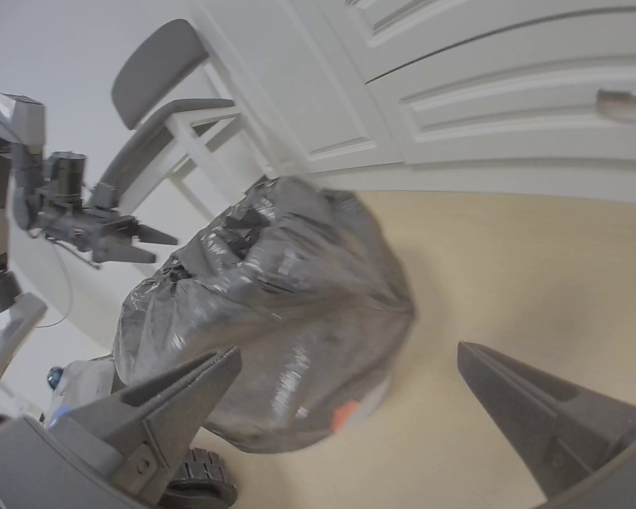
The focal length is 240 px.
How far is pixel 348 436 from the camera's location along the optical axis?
0.251 meters

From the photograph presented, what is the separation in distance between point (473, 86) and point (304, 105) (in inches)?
15.98

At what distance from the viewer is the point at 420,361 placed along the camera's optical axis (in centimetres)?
26.5

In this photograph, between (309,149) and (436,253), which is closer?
(436,253)

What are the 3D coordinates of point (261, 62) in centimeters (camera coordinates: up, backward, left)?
(48.3, -48.1, 15.7)

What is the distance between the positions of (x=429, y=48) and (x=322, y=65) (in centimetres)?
22.9

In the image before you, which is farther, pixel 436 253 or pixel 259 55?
pixel 259 55

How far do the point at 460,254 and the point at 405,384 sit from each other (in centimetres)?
20.7

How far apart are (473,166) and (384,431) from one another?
420 millimetres

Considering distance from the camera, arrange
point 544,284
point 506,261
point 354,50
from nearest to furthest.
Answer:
point 544,284 → point 506,261 → point 354,50

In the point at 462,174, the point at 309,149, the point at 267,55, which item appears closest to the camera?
the point at 462,174

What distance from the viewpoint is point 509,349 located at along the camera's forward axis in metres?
0.201

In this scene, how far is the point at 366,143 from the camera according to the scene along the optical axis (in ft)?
1.578

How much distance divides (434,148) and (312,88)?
11.79 inches

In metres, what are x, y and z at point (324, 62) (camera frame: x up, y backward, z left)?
(0.367, -0.366, -0.005)

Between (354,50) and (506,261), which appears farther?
(354,50)

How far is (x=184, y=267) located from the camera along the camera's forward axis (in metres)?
0.252

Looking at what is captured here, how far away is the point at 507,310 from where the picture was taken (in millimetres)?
227

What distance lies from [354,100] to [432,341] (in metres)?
0.442

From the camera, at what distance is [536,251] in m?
0.239

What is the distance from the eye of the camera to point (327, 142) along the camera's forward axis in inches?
22.77

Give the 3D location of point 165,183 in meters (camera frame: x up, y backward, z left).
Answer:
(0.250, -0.776, 0.573)

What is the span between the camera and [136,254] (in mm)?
251
